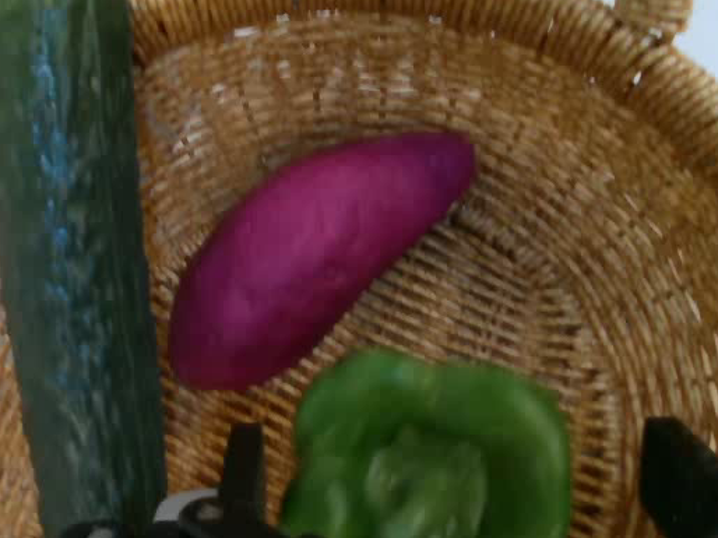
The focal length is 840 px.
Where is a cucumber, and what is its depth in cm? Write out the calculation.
Position in the image: (67, 271)
Edges: (0, 259), (142, 248)
Size in the image = √((142 - 0)² + (259 - 248)²) = 142 px
Physical size ≈ 3.7 cm
Depth = focal length × physical size / size in the image = 840 × 3.7 / 142 = 21.9 cm
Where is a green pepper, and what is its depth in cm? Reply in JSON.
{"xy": [430, 468], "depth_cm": 19.0}
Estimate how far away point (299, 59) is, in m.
0.26
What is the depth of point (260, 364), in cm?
25.4
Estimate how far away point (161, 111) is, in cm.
26.7
